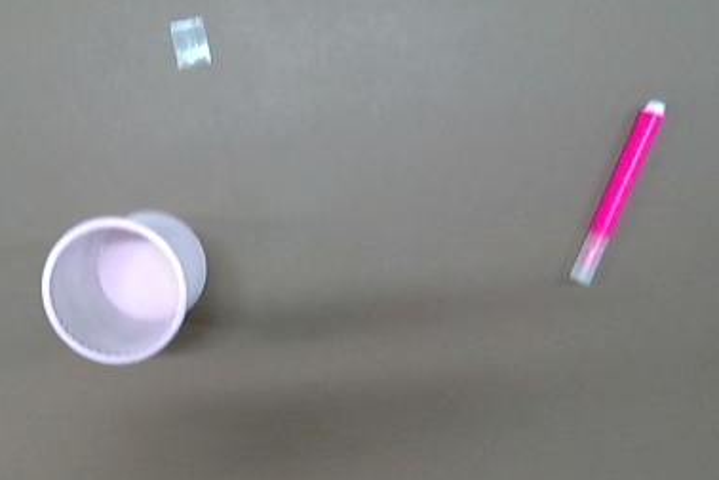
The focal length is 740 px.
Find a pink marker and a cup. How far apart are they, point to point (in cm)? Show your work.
Pink marker: pixel (647, 124), depth ≈ 48.8 cm
Cup: pixel (124, 277), depth ≈ 51.9 cm
Difference in the image plane ≈ 36.8 cm
Depth difference = 51.9 - 48.8 = 3.1 cm
Total distance = sqrt(difference in the image plane^2 + depth difference^2) = sqrt(36.8^2 + 3.1^2) = 36.9 cm
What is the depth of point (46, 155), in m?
0.522
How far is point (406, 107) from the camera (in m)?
0.504
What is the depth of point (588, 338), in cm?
52.4
